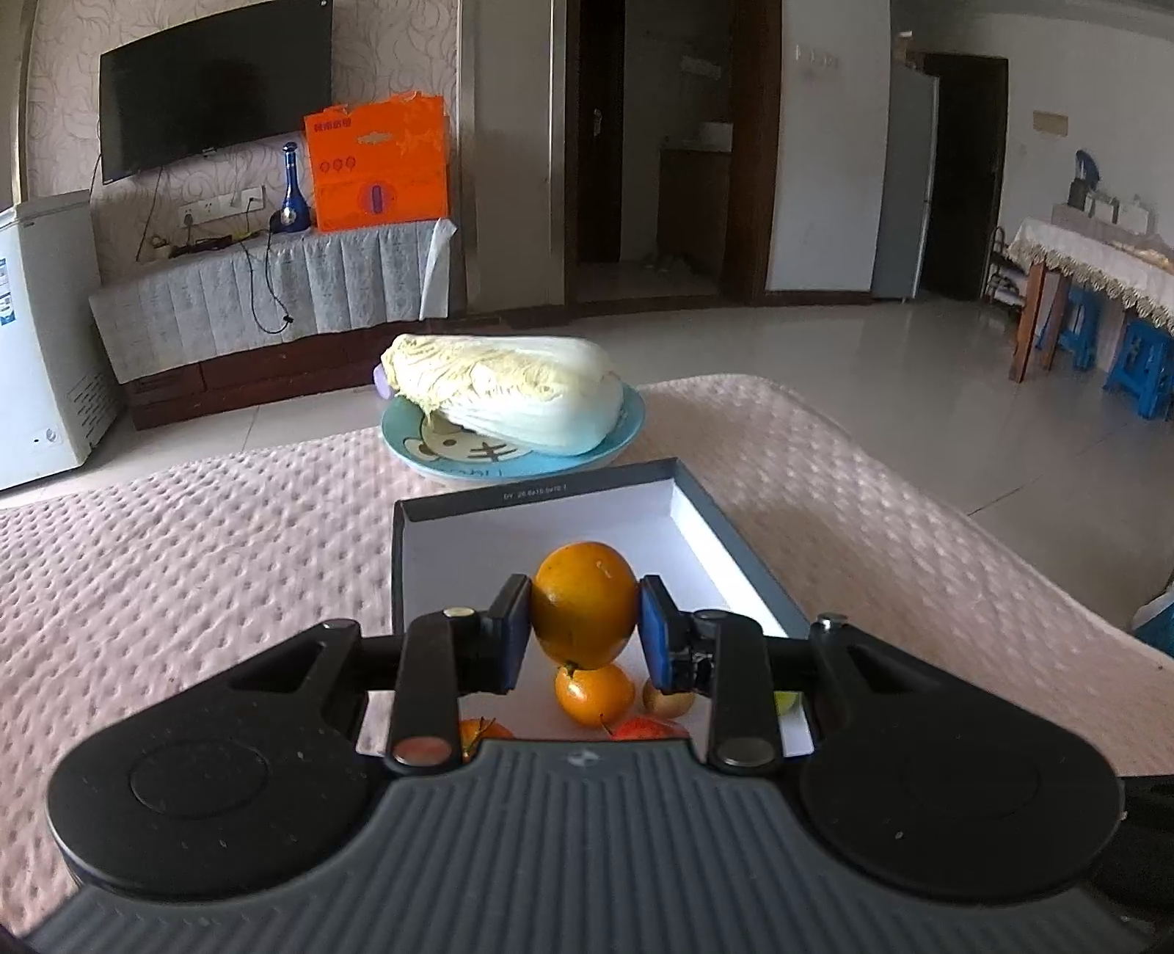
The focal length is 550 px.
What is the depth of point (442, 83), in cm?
158.8
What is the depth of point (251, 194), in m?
1.525
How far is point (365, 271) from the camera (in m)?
1.466
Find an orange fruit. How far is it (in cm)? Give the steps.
Position in the image: (585, 594)
Endpoints: (584, 542), (584, 668)
Size in pixels = 668 - 542 = 126 px
Real size ≈ 3.4 cm
Depth = focal length * real size / size in pixels = 550 * 3.4 / 126 = 14.8 cm
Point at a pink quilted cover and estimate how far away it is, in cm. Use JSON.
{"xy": [132, 591], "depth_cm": 26.8}
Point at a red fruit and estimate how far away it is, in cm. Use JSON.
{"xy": [642, 726], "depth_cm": 19.2}
